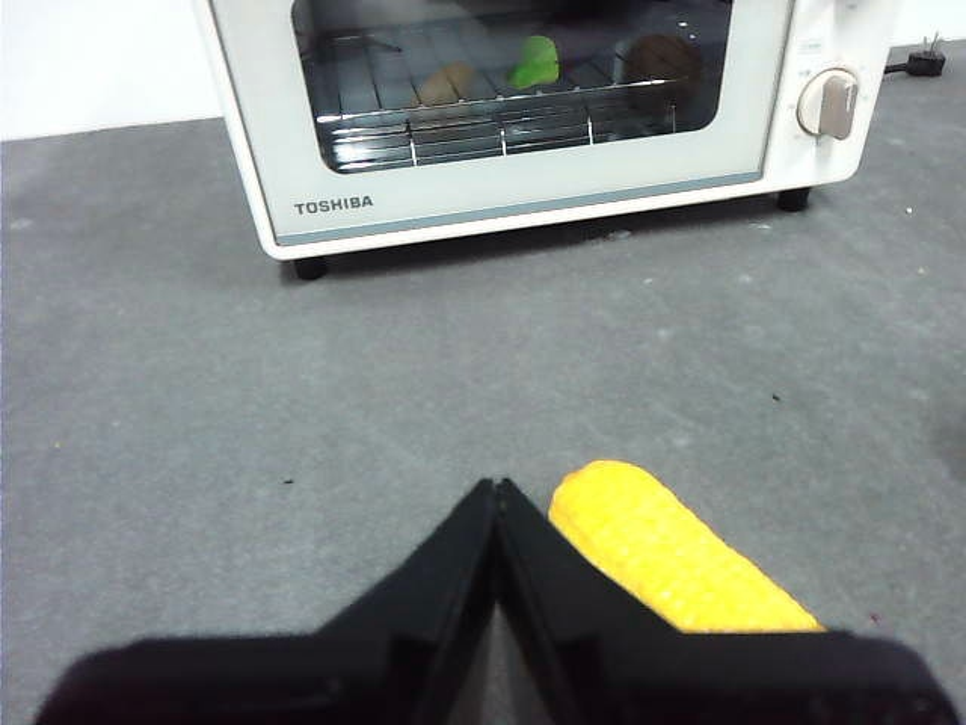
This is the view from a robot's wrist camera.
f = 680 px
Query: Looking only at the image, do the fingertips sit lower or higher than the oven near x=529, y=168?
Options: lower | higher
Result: lower
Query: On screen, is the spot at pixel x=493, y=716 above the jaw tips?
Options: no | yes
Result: no
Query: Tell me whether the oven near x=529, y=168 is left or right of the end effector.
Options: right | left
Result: right
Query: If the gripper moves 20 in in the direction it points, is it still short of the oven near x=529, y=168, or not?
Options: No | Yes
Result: No
